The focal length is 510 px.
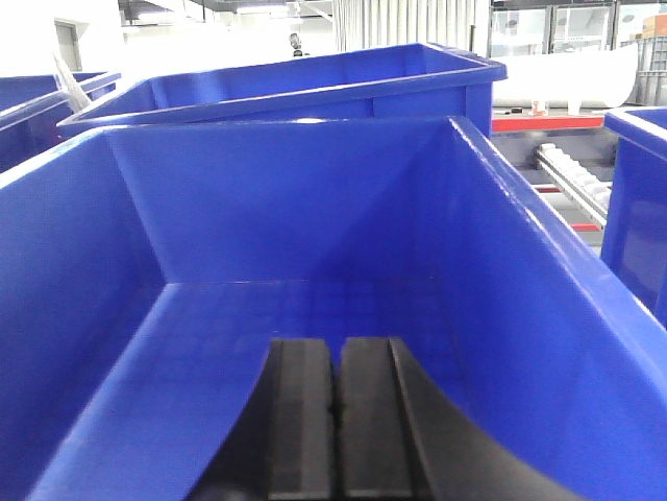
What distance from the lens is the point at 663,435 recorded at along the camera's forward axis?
155 mm

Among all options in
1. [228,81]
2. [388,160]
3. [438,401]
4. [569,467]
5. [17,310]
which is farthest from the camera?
[228,81]

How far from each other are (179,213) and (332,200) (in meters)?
0.16

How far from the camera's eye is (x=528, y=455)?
269 mm

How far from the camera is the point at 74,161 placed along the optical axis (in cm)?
44.9

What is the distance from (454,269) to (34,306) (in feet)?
1.10

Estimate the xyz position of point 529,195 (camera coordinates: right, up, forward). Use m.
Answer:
(0.114, 0.022, 0.302)

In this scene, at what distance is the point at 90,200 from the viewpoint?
0.47 m

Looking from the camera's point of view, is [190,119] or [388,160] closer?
[388,160]

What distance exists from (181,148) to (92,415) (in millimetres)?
255

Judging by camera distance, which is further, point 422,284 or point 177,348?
point 422,284

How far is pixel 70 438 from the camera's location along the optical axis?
368 millimetres

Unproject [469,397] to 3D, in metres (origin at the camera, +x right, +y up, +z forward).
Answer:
(0.101, -0.122, 0.388)

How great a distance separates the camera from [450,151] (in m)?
0.48

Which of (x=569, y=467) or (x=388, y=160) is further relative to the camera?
(x=388, y=160)

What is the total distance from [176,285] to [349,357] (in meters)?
0.49

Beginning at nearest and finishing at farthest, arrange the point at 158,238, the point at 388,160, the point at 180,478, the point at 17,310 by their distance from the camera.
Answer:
the point at 180,478
the point at 17,310
the point at 388,160
the point at 158,238

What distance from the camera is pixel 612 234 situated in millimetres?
513

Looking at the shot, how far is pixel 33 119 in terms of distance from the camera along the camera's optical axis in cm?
65.2

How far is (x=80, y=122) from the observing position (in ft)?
1.79

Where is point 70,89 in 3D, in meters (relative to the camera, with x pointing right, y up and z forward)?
(-0.360, 0.198, 0.708)

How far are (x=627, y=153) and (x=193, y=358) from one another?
435 mm

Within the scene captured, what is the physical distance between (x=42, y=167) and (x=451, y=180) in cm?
34.3
